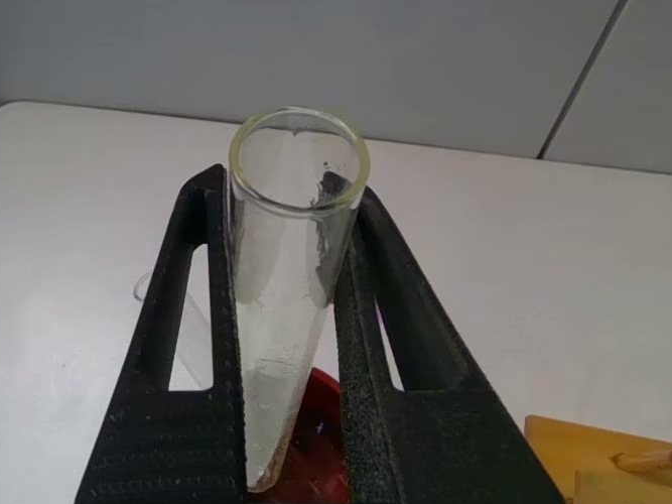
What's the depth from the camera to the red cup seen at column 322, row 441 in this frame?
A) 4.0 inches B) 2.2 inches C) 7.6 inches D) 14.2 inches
D
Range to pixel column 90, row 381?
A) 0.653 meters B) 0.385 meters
B
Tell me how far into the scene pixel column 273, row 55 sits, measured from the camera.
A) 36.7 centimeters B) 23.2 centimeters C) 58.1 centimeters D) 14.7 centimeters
A
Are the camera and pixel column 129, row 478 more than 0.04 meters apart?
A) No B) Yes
B
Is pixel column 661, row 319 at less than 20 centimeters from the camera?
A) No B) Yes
A
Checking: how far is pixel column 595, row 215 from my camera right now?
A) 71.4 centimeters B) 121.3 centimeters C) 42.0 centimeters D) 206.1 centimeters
C
